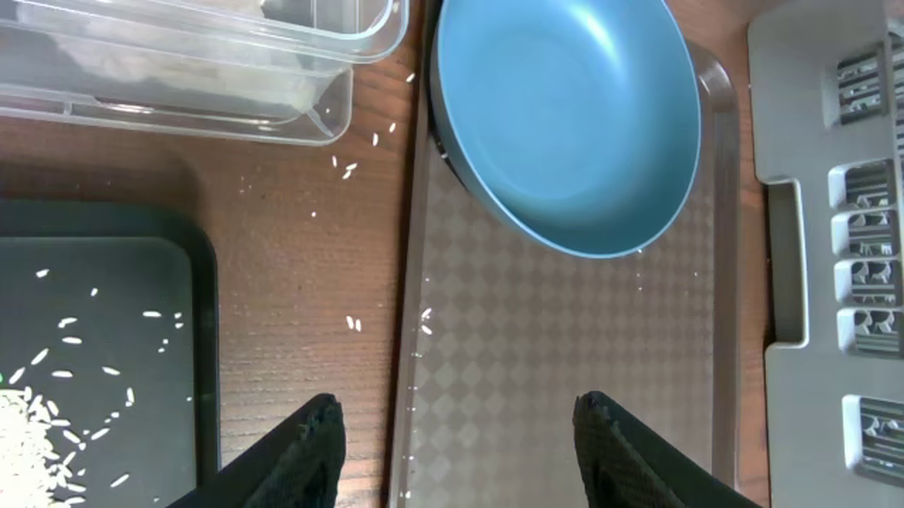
Need the left-right offset of the black tray @ [127, 249] wrt the fingertips. Give it in millimeters. Reply in plain English. Answer: 143 millimeters left, roughly.
How far forward, along the gripper's axis, is the black tray @ [127, 249] from the tips of the jaws (millimeters)? Reply in plain English. Answer: About 109 millimeters, forward only.
